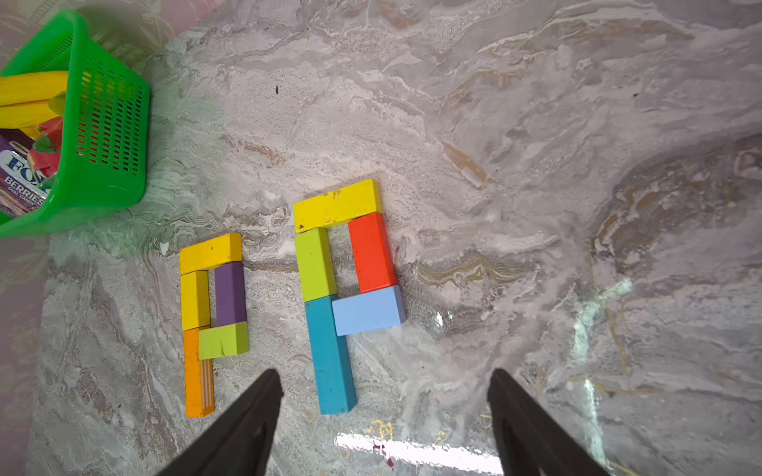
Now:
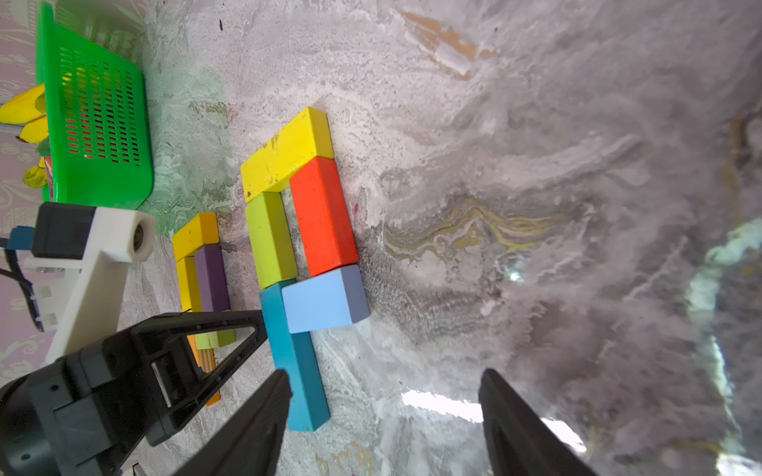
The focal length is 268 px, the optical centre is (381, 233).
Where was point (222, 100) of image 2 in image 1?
[268, 145]
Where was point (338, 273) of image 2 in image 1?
[390, 290]
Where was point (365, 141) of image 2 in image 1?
[409, 207]
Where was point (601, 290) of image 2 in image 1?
[542, 306]
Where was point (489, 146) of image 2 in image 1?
[490, 227]
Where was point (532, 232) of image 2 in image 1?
[510, 275]
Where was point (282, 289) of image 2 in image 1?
[333, 301]
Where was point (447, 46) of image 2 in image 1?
[469, 169]
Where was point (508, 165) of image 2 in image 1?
[499, 239]
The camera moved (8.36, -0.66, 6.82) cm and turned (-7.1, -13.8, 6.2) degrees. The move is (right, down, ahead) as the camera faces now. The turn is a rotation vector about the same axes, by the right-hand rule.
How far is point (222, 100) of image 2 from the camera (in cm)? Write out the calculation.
In image 1: (268, 145)
Lens distortion: small, but non-square pixels can throw off triangulation
Depth ≈ 25.4 cm
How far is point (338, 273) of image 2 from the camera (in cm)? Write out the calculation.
In image 1: (390, 290)
Lens distortion: small
With the camera's turn undone = (390, 290) rotated by (7.1, 13.8, -6.2) degrees = (460, 253)
Parallax in x = 460 - 338 = 122 px
Pixels from centre = 460 - 381 = 79 px
Depth = (focal length * move right - pixels from centre * move ahead) / parallax = (268 * 8.36 - 79 * 6.82) / 122 = (2240.48 - 538.78) / 122 = 1701.7 / 122 = 13.9 cm
